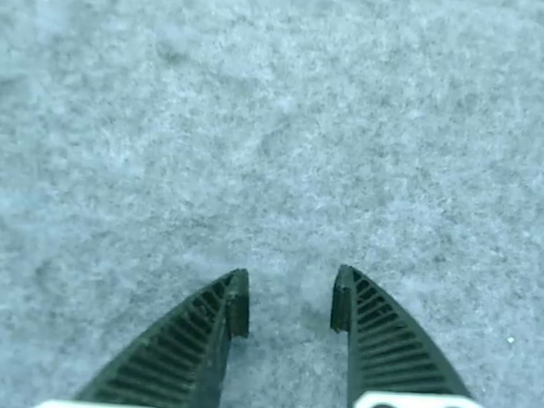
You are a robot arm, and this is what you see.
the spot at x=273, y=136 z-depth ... 5.1 in
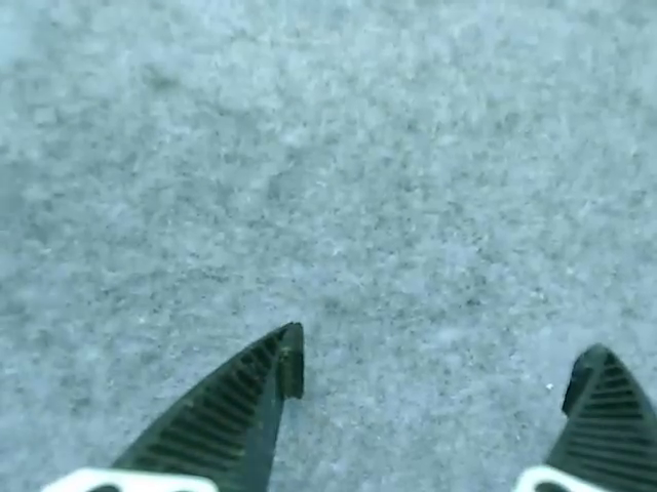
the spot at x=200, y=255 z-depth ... 4.9 in
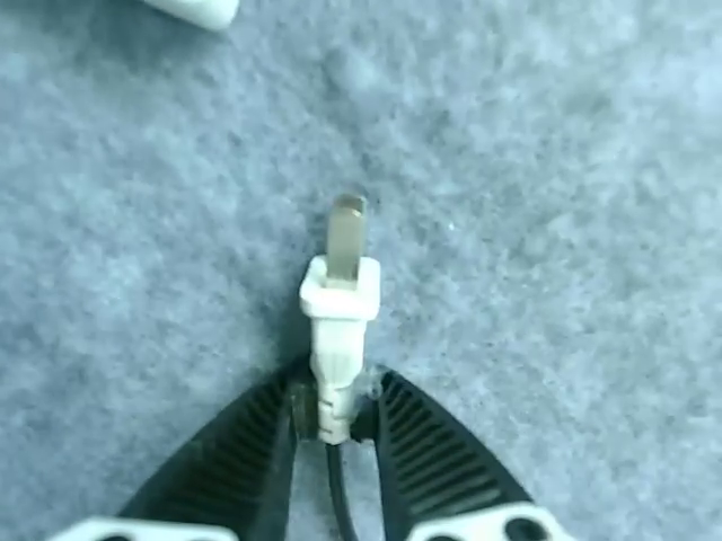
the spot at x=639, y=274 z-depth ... 4.4 in
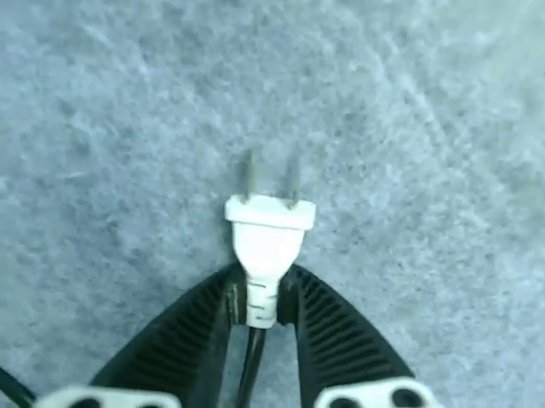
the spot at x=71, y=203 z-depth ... 4.2 in
